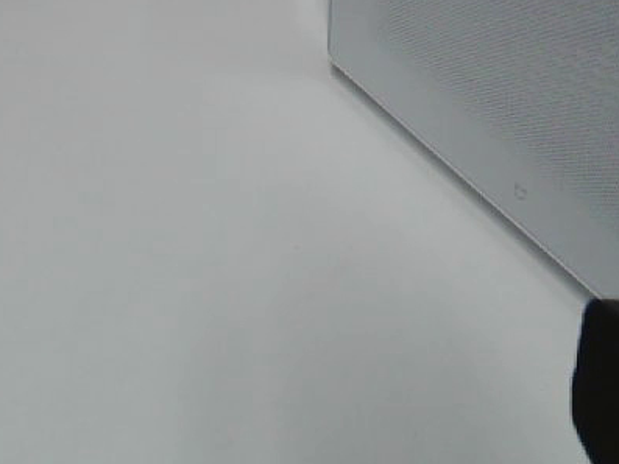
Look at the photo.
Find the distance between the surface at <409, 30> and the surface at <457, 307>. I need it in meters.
Approx. 0.145 meters
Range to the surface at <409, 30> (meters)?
Approx. 0.399 meters
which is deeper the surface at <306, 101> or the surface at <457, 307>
The surface at <306, 101>
